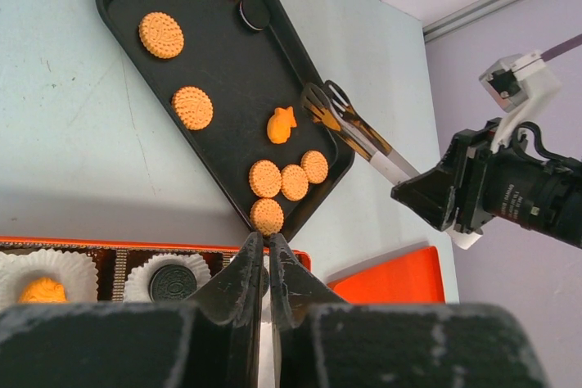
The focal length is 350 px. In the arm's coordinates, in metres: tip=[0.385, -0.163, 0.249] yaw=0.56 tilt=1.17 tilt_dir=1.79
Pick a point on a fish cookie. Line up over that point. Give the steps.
Fish cookie: at (281, 126)
Spot straight below the gripper: (130, 248)
Offset right in the picture ~ 0.196 m
Offset up in the picture ~ 0.163 m
Picture right, in the arm's axes = (cos(yaw), sin(yaw)) = (cos(0.56), sin(0.56)) = (0.847, 0.531)
Picture up, in the arm's axes = (-sin(yaw), cos(yaw)) = (-0.531, 0.847)
Move = offset right * picture right + offset up * picture up = 0.196 * (0.847, 0.531) + 0.163 * (-0.531, 0.847) = (0.079, 0.242) m
Goal = tip + move = (0.385, -0.163) + (0.079, 0.242) = (0.464, 0.079) m
Distance to move = sqrt(0.079**2 + 0.242**2) = 0.255 m
Lined up already (within 0.02 m)? 0.255 >= 0.02, so no
